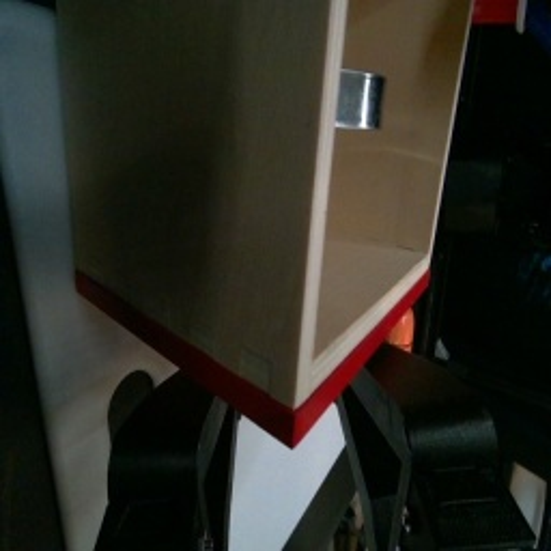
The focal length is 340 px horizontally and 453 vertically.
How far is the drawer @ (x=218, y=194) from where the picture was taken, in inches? 2.6 inches
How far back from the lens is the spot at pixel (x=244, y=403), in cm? 6.8 centimetres
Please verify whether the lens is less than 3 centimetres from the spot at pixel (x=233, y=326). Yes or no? No
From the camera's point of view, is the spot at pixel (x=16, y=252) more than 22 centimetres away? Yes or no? No
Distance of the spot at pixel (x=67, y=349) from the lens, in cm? 12.3 centimetres
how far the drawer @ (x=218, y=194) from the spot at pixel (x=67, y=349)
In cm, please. 9.2 centimetres
